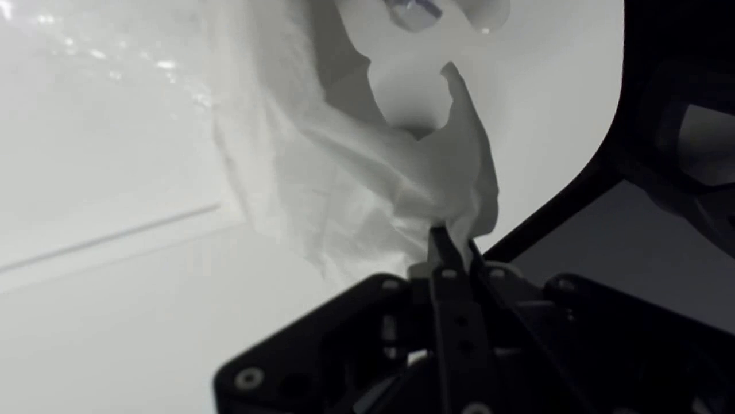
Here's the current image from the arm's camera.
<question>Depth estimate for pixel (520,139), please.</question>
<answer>roughly 47.4 centimeters</answer>
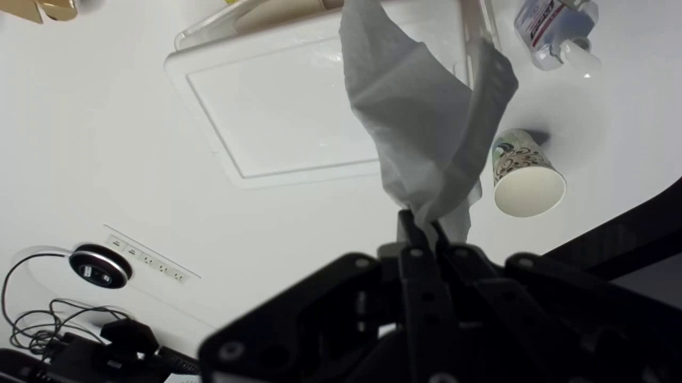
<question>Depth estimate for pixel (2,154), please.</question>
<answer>roughly 73.8 centimeters</answer>
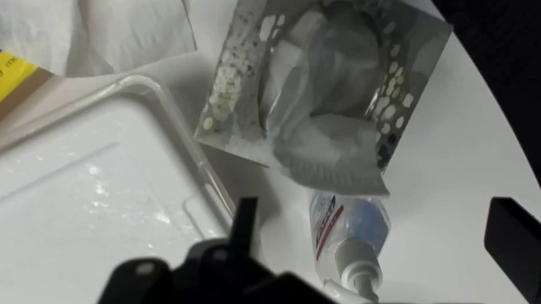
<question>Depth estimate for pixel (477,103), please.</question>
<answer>roughly 36.0 centimeters</answer>
